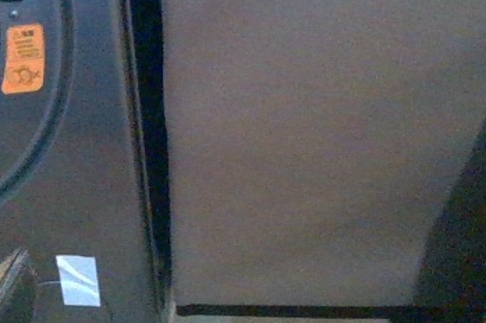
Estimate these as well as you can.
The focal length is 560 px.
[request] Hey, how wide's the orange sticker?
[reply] 3 cm.
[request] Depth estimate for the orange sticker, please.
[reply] 40 cm.
